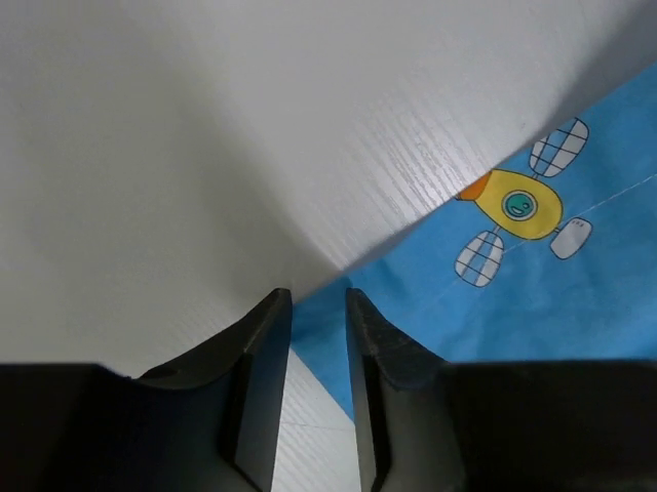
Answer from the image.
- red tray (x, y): not found
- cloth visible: yes
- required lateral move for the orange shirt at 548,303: no orange shirt in view
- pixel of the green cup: no green cup visible
